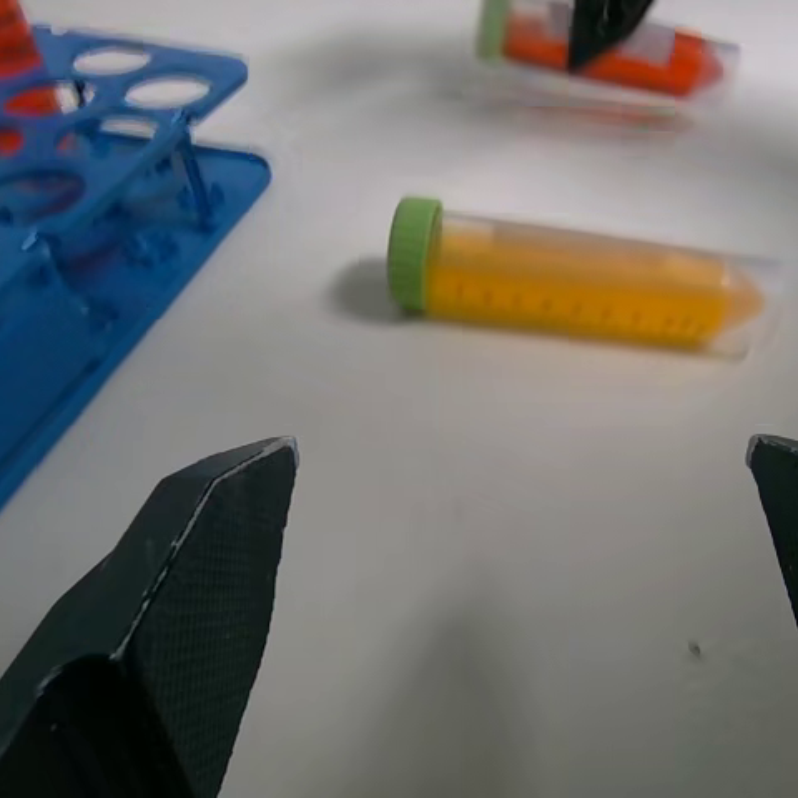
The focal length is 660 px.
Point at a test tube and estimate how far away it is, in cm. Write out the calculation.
Pixel: (459, 266)
Edges: (389, 250), (768, 320)
Apparent size = √((768 - 389)² + (320 - 250)²) = 385 px
Real size ≈ 11.9 cm
Depth = focal length × real size / apparent size = 660 × 11.9 / 385 = 20.4 cm
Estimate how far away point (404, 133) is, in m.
0.282
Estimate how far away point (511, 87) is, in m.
0.312
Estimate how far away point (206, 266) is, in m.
0.221
